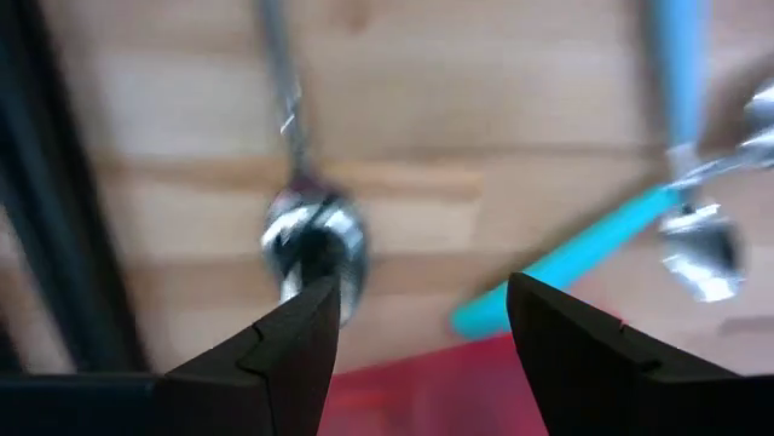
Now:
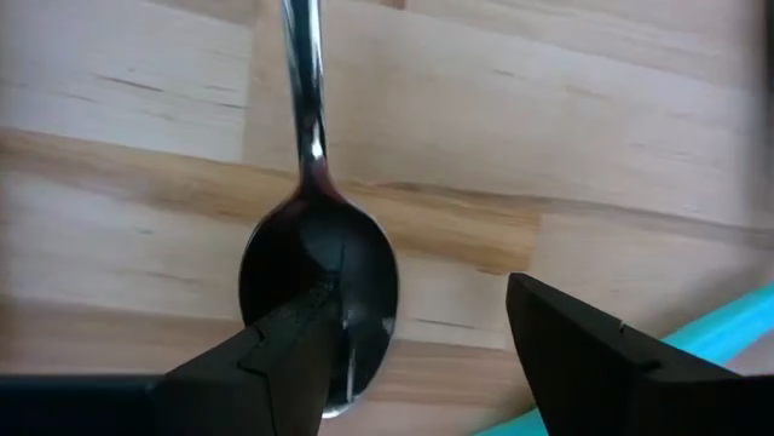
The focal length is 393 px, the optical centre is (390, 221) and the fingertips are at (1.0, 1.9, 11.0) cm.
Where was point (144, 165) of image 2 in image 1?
[209, 167]
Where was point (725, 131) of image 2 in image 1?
[617, 78]
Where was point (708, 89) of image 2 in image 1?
[602, 57]
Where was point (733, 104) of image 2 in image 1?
[621, 62]
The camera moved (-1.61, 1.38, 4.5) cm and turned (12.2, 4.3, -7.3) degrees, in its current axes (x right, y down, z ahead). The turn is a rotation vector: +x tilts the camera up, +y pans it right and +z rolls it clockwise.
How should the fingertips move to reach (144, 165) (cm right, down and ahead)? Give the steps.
Match in image 1: (209, 167)
Lens distortion: small
Corrected for the turn = (209, 167) rotated by (-12.2, -4.3, 7.3) degrees = (178, 225)
Disparity in y = 225 − 165 = 60 px
Pixels from centre = 225 − 221 = 4 px
Depth = (focal length × move down − pixels from centre × move ahead) / disparity = (393 × 1.38 − 4 × 4.5) / 60 = (542.34 − 18) / 60 = 524.34 / 60 = 8.7 cm
Right of the camera = (x − centre x) × depth / focal length = (144 − 390) × 8.7 / 393 = -5.4 cm
Down from the camera = (y − centre y) × depth / focal length = (165 − 221) × 8.7 / 393 = -1.2 cm
From the fingertips = (right, down, depth) − fingertips = (-5.4, -1.2, 8.7) − (1.0, 1.9, 11.0) = (-6.4, -3.1, -2.3) cm
Between the fingers? no
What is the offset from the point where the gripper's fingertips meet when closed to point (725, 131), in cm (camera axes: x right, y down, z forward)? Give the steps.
Match in image 1: (617, 78)
Lens distortion: small
Corrected for the turn = (617, 78) rotated by (-12.2, -4.3, 7.3) degrees = (580, 196)
Disparity in x = 580 − 725 = -145 px
Pixels from centre = 580 − 390 = 190 px
Depth = (focal length × move right − pixels from centre × move ahead) / disparity = (393 × (-1.61) − 190 × 4.5) / (-145) = (-632.73 − 855) / (-145) = -1487.73 / (-145) = 10.3 cm
Right of the camera = (x − centre x) × depth / focal length = (725 − 390) × 10.3 / 393 = 8.8 cm
Down from the camera = (y − centre y) × depth / focal length = (131 − 221) × 10.3 / 393 = -2.4 cm
From the fingertips = (right, down, depth) − fingertips = (8.8, -2.4, 10.3) − (1.0, 1.9, 11.0) = (7.8, -4.3, -0.7) cm
Between the fingers? no
